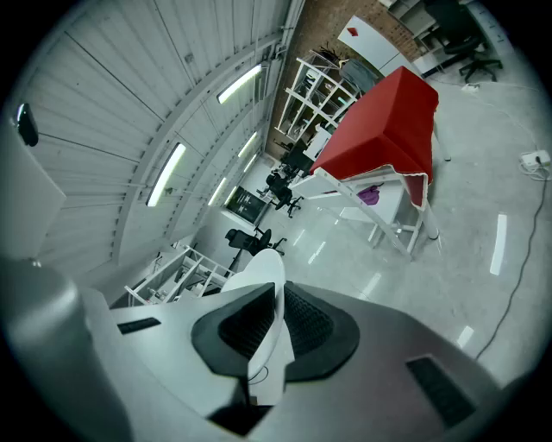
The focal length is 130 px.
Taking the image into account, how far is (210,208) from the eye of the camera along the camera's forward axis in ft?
17.10

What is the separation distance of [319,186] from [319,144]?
0.90 meters

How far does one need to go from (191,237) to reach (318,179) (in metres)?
6.06

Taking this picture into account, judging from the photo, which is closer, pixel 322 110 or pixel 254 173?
pixel 322 110

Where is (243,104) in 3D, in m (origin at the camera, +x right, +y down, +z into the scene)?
(-1.019, -3.277, 2.842)

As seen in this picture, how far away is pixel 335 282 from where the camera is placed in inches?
42.53

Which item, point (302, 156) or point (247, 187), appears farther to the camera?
point (247, 187)

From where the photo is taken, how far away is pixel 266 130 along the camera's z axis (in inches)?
201.50

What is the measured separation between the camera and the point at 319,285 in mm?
1237

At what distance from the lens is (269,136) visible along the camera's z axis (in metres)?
5.17

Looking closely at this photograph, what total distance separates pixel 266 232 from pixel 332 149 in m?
2.16

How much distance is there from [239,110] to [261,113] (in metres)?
1.87

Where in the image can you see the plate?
(264, 280)

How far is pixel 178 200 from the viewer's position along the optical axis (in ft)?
9.88

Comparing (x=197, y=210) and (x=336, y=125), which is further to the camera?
(x=197, y=210)

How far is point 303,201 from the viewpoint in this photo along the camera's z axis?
3.19 metres

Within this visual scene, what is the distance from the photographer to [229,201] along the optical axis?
5.26 m

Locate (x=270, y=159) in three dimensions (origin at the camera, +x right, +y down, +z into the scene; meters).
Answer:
(-0.429, -2.756, 5.477)
